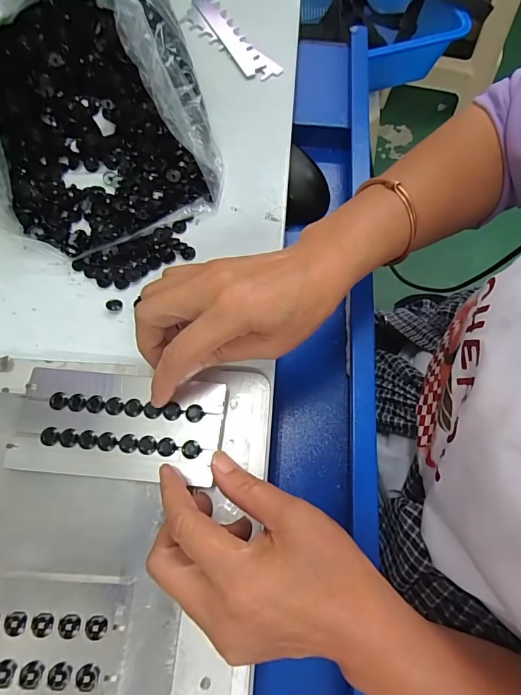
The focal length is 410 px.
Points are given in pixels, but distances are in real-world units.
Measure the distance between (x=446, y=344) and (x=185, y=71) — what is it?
0.299m

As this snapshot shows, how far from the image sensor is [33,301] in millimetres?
315

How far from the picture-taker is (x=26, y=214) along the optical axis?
325 millimetres

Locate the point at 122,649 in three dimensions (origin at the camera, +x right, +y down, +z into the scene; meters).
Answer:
(-0.072, 0.160, 0.230)

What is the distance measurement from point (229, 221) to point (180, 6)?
25.8 centimetres

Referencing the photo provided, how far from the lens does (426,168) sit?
27.6 cm

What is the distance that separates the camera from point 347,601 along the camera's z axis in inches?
7.68

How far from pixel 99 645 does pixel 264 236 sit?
0.913 ft

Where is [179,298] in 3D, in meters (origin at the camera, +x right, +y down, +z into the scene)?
(-0.045, -0.028, 0.238)

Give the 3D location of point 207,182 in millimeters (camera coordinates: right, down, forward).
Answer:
(-40, -131, 331)

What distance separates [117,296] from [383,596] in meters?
0.256

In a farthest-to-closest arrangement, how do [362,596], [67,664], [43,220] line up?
1. [43,220]
2. [67,664]
3. [362,596]

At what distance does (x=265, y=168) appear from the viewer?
0.346 meters

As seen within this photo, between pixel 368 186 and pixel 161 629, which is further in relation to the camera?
pixel 368 186

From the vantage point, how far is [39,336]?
0.307 meters

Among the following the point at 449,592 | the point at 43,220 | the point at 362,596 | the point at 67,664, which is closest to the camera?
the point at 362,596

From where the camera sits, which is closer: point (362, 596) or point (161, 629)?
point (362, 596)

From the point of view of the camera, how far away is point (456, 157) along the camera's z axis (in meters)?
0.273

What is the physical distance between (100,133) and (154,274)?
132mm

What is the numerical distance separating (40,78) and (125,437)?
30.0 centimetres

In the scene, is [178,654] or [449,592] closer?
[178,654]

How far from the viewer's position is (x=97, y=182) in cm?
34.8

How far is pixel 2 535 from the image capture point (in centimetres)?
25.4
